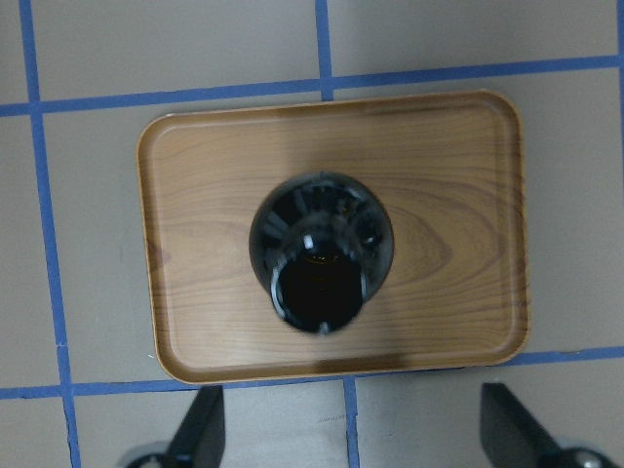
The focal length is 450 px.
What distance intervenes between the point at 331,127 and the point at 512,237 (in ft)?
0.577

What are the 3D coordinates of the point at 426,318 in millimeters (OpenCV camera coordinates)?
(93, 72, 380)

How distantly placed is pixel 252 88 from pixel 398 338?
24.2 centimetres

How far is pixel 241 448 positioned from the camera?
0.391 m

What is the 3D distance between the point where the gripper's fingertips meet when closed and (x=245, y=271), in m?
0.231

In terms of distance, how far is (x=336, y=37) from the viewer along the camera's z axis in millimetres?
366

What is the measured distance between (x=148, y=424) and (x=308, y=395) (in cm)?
14.2

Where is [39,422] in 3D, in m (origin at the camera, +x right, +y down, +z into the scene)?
(-0.243, 0.166, 0.393)

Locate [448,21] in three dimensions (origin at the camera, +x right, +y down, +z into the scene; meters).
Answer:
(0.106, -0.171, 0.364)

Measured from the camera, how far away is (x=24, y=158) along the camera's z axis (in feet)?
1.235

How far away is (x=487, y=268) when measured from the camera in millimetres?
376

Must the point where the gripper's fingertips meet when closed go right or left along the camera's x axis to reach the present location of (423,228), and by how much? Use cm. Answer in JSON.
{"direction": "right", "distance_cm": 7.7}

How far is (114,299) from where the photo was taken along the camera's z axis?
384mm

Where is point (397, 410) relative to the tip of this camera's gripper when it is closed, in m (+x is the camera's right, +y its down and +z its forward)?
(0.058, 0.094, 0.227)

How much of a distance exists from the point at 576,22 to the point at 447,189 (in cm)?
16.9

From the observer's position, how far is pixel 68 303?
385mm

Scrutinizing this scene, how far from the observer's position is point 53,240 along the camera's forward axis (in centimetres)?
38.1

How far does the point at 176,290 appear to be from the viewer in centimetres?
38.1

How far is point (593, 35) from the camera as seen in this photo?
36.3 centimetres

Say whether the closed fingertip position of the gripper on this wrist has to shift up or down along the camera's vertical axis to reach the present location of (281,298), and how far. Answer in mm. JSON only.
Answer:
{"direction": "up", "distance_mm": 31}

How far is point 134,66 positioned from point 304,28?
143 mm

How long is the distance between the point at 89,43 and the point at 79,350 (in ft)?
0.848
